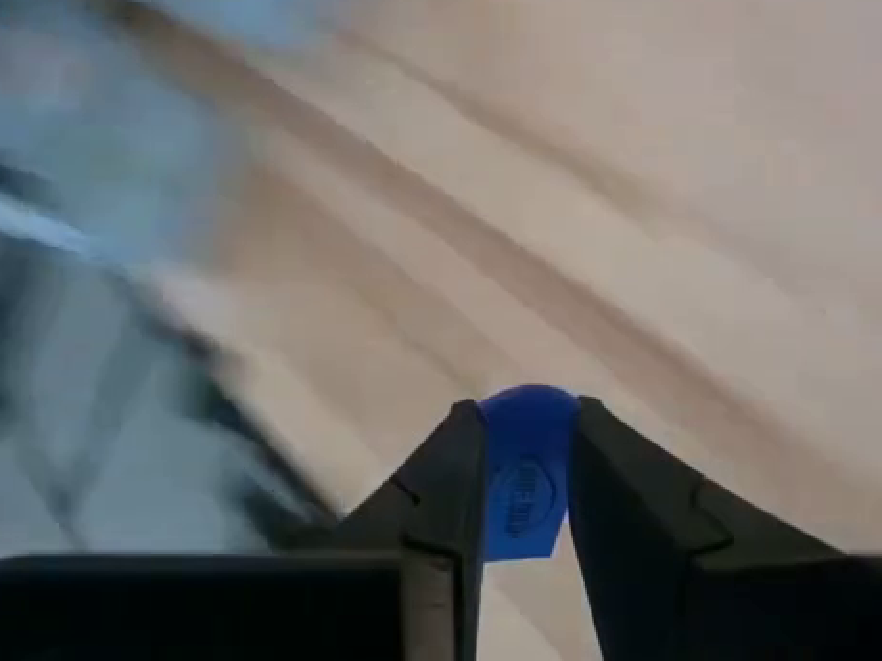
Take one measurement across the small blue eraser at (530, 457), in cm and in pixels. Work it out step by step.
Physical size ≈ 2.9 cm
Edges: (528, 385), (533, 558)
Apparent size = √((533 - 528)² + (558 - 385)²) = 173 px
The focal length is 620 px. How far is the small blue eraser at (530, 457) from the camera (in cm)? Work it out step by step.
Distance = focal length × physical size / apparent size = 620 × 2.9 / 173 = 10.4 cm
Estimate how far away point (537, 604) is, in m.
0.277
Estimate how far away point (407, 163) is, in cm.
32.6
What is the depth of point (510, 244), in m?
0.290
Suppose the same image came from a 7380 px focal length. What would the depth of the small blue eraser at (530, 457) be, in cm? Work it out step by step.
Distance = focal length × physical size / apparent size = 7380 × 2.9 / 173 = 123.7 cm
